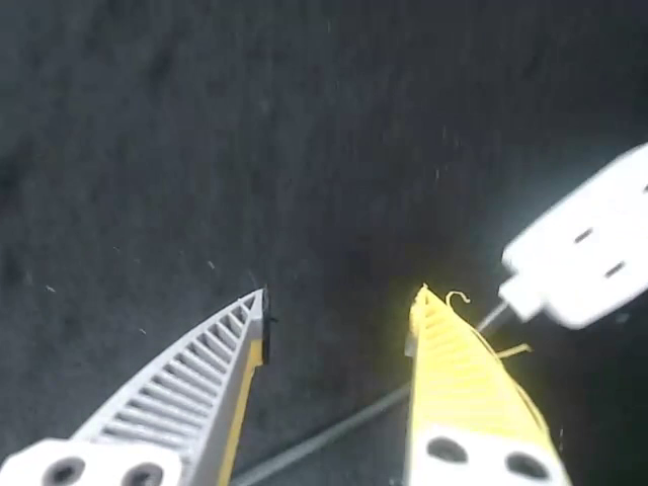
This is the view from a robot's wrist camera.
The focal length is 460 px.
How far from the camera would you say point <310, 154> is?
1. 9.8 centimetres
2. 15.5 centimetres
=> 2.
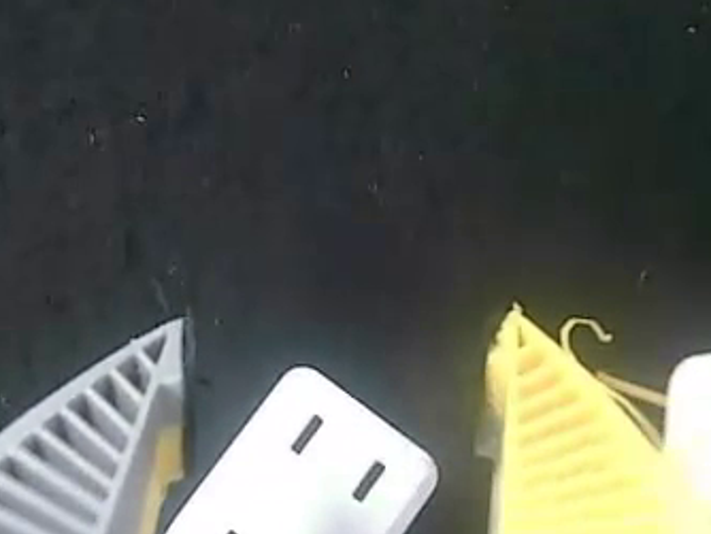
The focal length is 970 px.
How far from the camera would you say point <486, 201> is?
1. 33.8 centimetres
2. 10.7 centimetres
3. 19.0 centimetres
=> 3.
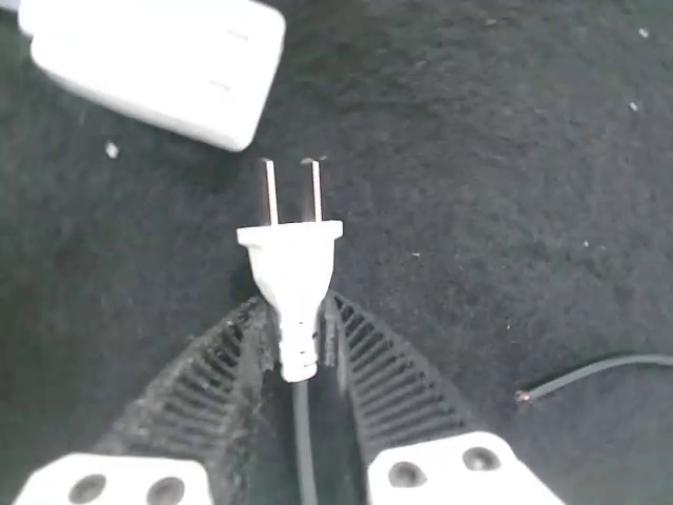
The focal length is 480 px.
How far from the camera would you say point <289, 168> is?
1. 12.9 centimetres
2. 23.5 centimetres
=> 1.
